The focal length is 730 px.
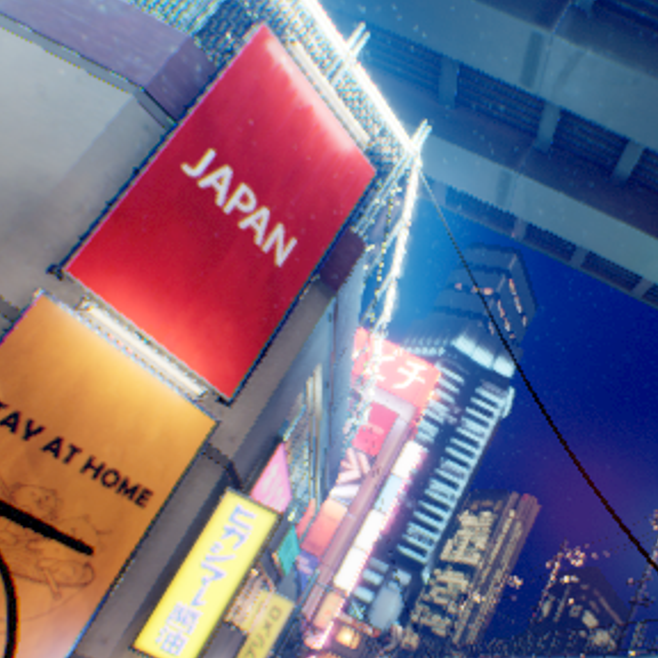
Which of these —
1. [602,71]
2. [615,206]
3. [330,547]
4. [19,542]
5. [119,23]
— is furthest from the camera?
[330,547]

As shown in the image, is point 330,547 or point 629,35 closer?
point 629,35

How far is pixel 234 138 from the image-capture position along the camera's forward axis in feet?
33.9

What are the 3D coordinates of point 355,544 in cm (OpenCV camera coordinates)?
(238, 1789, 5903)

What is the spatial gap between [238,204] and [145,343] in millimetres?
2239

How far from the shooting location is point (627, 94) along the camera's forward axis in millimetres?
19343

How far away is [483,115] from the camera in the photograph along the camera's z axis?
2527cm

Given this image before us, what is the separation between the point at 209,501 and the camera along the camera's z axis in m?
10.5

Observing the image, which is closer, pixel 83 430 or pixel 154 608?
pixel 83 430

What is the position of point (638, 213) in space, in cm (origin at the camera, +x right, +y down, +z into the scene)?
(1027, -379, 2327)

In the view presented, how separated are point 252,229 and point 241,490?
4226 millimetres

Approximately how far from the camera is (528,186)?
24284 mm

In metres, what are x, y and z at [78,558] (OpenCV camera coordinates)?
(-2.85, 2.76, 9.06)

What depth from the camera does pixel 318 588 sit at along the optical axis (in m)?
56.1

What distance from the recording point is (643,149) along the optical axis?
22.0 m

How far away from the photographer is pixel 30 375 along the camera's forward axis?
879cm

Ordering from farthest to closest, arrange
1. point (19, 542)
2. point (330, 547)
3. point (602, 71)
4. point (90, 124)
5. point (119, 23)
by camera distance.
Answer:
point (330, 547) > point (602, 71) > point (119, 23) > point (90, 124) > point (19, 542)

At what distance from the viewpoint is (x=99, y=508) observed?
9.21 m

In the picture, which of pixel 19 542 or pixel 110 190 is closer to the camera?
pixel 19 542

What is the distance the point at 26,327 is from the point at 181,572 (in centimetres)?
406

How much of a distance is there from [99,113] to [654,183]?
1916cm

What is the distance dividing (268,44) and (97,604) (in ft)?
24.7

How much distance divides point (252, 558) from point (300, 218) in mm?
4954
